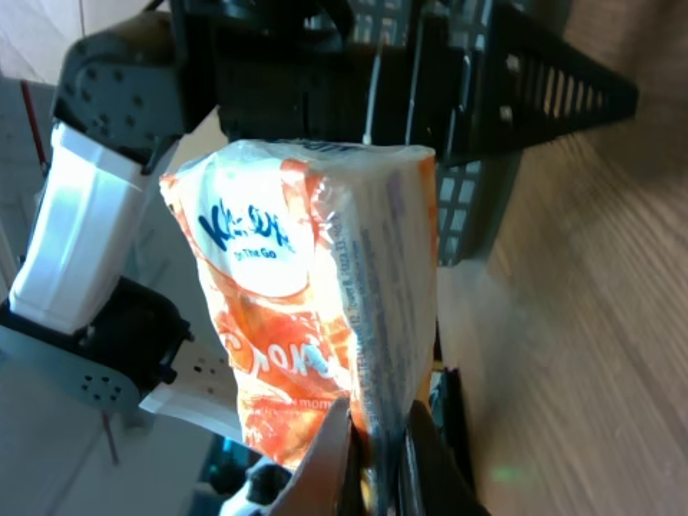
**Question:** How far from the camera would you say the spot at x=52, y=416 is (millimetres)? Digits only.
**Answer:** 3111

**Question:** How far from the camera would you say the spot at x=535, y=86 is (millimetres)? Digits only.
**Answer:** 203

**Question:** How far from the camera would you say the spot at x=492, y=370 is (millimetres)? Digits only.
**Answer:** 453

